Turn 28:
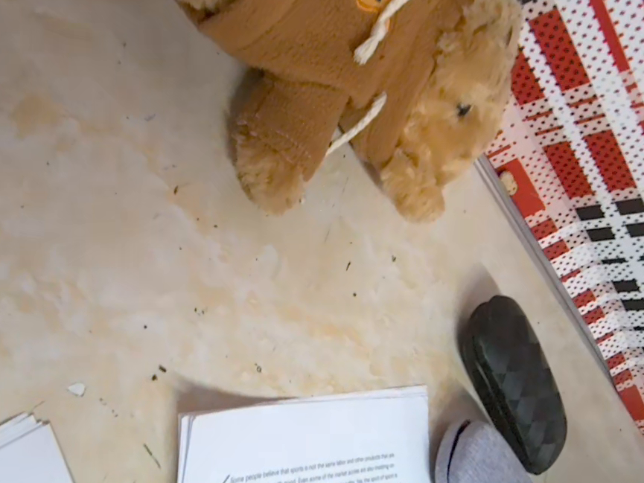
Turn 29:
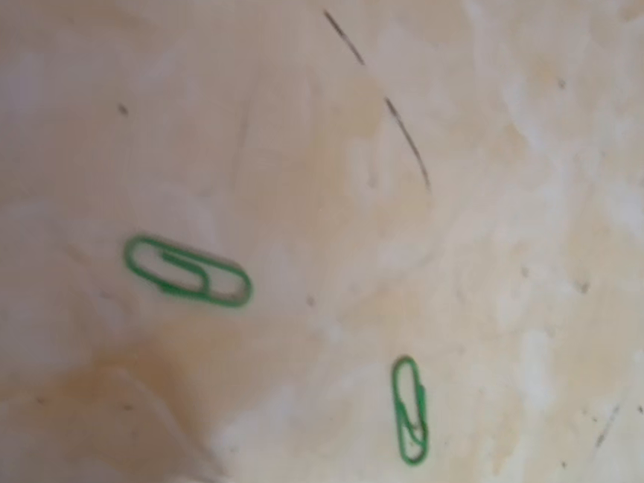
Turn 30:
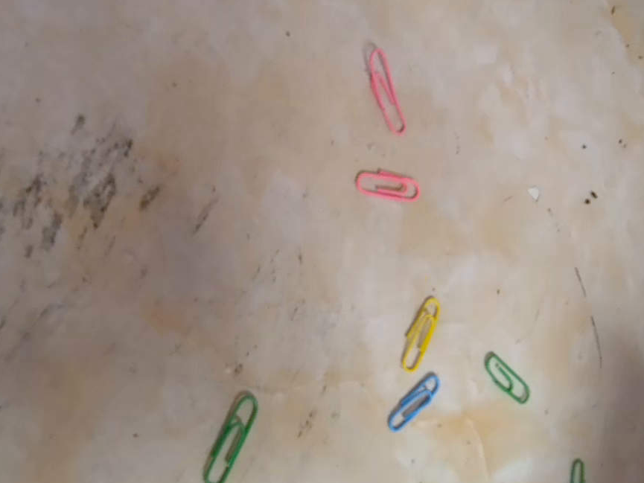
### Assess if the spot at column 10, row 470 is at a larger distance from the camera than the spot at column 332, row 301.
nope

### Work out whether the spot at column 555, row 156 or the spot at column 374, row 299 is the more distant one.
the spot at column 555, row 156

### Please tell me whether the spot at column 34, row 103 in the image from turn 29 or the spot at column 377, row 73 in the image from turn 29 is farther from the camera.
the spot at column 377, row 73 in the image from turn 29

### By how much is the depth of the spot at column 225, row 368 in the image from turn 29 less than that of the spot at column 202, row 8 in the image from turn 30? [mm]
44 mm

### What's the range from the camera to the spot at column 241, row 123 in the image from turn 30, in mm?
158 mm

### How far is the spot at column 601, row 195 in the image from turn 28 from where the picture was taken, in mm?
534 mm

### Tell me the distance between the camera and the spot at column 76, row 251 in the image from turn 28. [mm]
209 mm

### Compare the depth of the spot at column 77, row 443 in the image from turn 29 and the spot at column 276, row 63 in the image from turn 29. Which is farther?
the spot at column 276, row 63 in the image from turn 29

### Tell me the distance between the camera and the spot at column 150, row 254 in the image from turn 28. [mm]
234 mm

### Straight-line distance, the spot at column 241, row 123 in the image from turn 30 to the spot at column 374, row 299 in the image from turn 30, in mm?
73 mm

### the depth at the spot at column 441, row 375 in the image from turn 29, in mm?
141 mm

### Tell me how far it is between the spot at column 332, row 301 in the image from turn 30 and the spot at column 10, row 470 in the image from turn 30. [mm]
107 mm

